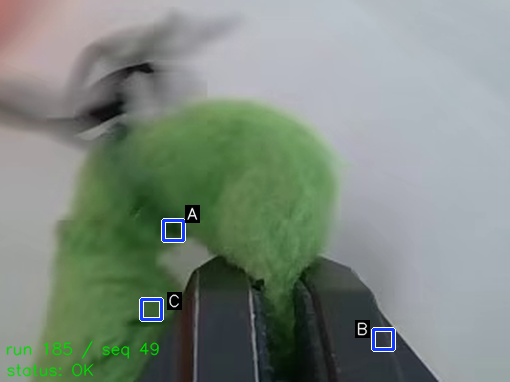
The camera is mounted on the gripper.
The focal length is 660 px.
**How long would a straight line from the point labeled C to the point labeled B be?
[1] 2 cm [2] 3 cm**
2

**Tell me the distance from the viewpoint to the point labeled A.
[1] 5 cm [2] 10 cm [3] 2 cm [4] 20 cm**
2

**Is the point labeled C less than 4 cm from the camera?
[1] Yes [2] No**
2

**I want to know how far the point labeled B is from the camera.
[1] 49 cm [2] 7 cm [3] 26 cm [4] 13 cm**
2

